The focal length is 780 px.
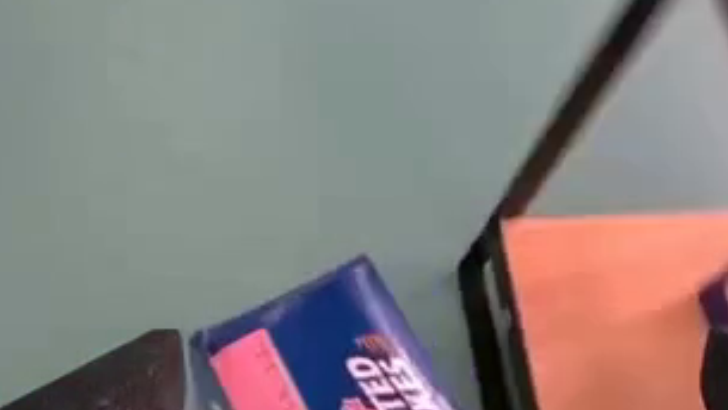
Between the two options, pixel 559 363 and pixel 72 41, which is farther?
pixel 72 41

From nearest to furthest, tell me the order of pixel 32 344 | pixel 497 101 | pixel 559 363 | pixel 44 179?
pixel 559 363 → pixel 32 344 → pixel 44 179 → pixel 497 101

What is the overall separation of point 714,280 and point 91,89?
0.237 metres

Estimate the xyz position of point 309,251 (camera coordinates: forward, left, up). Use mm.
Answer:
(287, 20, -17)

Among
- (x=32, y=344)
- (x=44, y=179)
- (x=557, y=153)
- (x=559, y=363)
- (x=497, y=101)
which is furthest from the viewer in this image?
(x=497, y=101)

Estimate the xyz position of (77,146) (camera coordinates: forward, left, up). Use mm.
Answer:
(297, 107, 22)

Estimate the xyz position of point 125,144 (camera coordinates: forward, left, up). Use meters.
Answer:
(0.299, 0.090, 0.023)

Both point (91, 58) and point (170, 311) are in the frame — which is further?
point (91, 58)

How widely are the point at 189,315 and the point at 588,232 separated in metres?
0.141

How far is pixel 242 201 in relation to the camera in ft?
0.962

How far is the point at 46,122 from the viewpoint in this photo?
299mm

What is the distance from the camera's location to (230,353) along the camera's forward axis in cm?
14.3

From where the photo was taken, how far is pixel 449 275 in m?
0.290

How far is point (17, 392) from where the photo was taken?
0.254m

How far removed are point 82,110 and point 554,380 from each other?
20.1 centimetres

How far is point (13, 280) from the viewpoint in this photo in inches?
10.69

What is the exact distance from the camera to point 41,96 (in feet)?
0.995

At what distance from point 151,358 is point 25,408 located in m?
0.019

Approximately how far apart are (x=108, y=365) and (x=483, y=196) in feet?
0.748

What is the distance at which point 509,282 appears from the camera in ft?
0.817

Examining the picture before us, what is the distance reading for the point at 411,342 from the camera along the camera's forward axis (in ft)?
0.512

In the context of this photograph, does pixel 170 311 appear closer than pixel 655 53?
Yes
